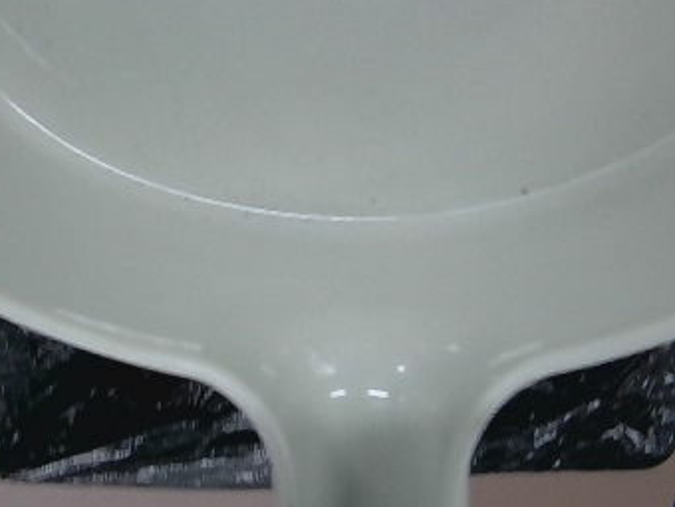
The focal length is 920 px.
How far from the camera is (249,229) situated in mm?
197

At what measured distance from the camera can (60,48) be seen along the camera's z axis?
0.645 feet

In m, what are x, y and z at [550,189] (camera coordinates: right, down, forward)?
(0.045, -0.013, 0.199)

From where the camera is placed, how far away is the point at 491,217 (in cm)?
19.8

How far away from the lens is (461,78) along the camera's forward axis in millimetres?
201

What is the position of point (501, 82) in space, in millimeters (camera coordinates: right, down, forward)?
(34, -36, 200)

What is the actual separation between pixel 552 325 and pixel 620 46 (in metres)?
0.068

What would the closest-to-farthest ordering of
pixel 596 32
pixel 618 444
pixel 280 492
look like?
pixel 280 492, pixel 596 32, pixel 618 444

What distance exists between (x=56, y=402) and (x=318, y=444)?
27.7cm

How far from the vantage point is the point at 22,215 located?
171 millimetres

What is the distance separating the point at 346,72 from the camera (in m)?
0.202

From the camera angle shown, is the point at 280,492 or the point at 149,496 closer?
the point at 280,492

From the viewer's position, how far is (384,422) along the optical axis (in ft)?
0.505

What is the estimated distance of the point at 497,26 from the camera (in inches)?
7.81

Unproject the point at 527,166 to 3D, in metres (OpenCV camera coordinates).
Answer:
(0.040, -0.018, 0.201)

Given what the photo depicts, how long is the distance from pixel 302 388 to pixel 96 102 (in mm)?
83

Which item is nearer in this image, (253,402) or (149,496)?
(253,402)

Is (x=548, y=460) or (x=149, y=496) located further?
(x=149, y=496)

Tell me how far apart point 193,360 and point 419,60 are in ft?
0.281

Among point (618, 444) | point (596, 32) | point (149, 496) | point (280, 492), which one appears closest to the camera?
point (280, 492)

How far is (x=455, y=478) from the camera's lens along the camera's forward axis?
0.146m

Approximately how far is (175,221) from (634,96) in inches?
3.87

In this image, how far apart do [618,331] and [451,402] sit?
29 millimetres
